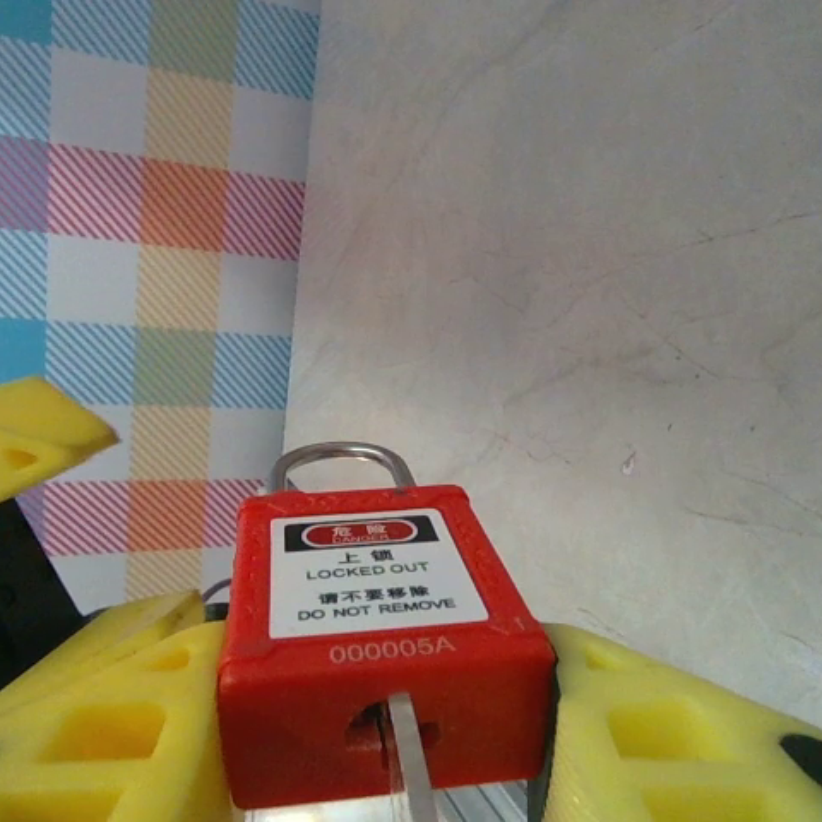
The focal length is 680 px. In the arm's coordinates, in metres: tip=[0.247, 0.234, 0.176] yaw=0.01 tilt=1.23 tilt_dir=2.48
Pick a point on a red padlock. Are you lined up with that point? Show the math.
Red padlock: at (381, 598)
Where the gripper would land if it went straight down: right of the picture
Gap right in the picture ≈ 0.009 m, after correcting for the viewing angle (in raw pixels, the point is left of the landing spot)
Gap up in the picture ≈ 0.010 m
Picture right, in the arm's axes = (cos(yaw), sin(yaw)) = (cos(0.01), sin(0.01)) = (1.000, 0.010)
Picture up, in the arm's axes = (-sin(yaw), cos(yaw)) = (-0.010, 1.000)
Move = gap right × picture right + gap up × picture up = 0.009 × (1.000, 0.010) + 0.010 × (-0.010, 1.000) = (0.009, 0.010) m
New position = tip + move = (0.247, 0.234) + (0.009, 0.010) = (0.256, 0.244) m
Length of the move = √(0.009² + 0.010²) = 0.013 m
Lined up (within 0.02 m)? 0.013 < 0.02, so yes
